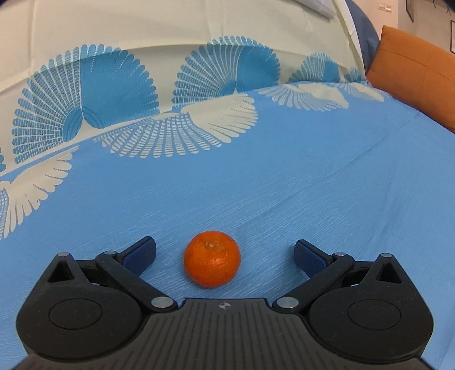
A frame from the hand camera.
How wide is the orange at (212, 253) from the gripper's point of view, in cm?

Approximately 3.4 centimetres.

